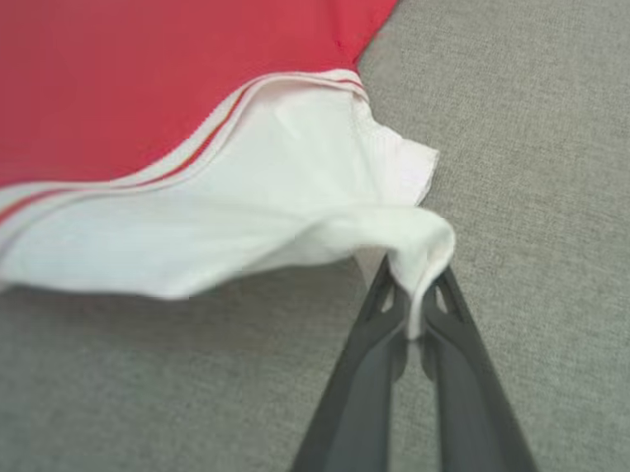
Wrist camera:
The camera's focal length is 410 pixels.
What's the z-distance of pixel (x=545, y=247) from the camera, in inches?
Estimated at 5.6 inches.
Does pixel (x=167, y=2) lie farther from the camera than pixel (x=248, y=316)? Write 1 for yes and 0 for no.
1
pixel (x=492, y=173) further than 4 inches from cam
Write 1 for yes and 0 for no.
1
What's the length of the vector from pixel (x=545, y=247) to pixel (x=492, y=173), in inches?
Close to 1.5 inches.
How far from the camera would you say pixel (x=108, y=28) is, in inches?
9.5 inches from the camera.
